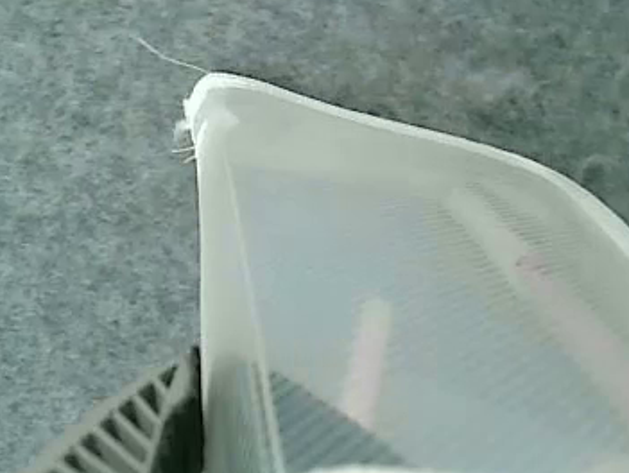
Checking: how far is pixel (95,334) from my camera right now?
Options: 17 centimetres | 41 centimetres | 27 centimetres | 62 centimetres
Answer: 27 centimetres
What's the camera depth reading for pixel (47,90)?
Options: 14 centimetres | 3 centimetres | 7 centimetres | 27 centimetres
Answer: 27 centimetres
Measure how much further back pixel (603,153) is relative to pixel (430,348).
Options: 4 centimetres | 9 centimetres
Answer: 4 centimetres
